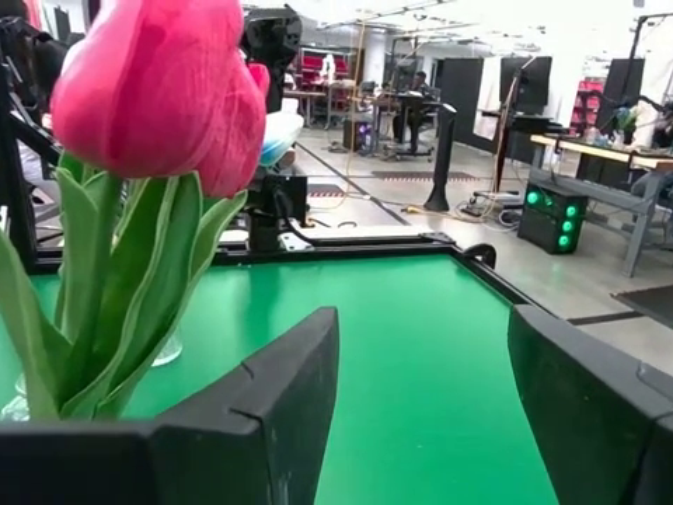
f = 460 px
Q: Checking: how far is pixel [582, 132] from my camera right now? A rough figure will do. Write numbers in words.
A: Three hundred fifty-nine centimetres.
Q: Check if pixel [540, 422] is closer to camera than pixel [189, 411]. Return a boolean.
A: False
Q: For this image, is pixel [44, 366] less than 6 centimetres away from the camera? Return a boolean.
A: False
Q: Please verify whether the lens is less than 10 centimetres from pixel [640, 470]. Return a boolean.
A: True
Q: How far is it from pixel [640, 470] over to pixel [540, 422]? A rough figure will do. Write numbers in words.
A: Three centimetres.
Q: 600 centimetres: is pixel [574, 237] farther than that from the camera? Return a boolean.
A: False
